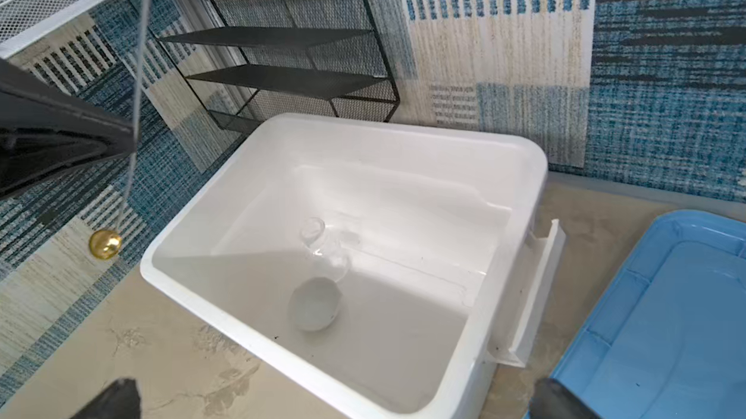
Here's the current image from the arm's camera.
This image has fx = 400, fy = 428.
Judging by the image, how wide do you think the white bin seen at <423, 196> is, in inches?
Maybe 9.2 in.
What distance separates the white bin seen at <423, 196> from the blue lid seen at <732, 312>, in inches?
Somewhere around 10.8 in.
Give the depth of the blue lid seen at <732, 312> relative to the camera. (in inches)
It's roughly 13.5 in from the lens.
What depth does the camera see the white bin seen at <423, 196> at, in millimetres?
About 431 mm from the camera.
